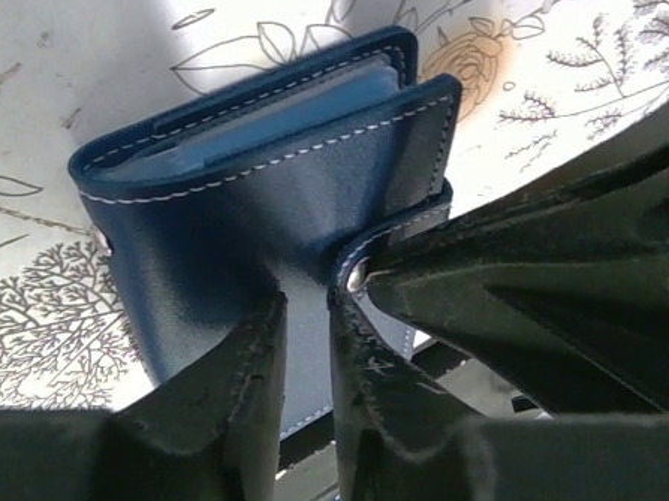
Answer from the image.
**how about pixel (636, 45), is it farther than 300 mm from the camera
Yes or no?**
No.

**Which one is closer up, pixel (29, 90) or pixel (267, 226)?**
Pixel (29, 90).

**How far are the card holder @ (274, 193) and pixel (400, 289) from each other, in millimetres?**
40 mm.

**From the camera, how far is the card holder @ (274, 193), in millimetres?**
124 mm.

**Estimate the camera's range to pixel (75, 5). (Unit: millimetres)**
95 mm.

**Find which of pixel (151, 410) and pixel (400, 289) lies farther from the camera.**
Pixel (400, 289).

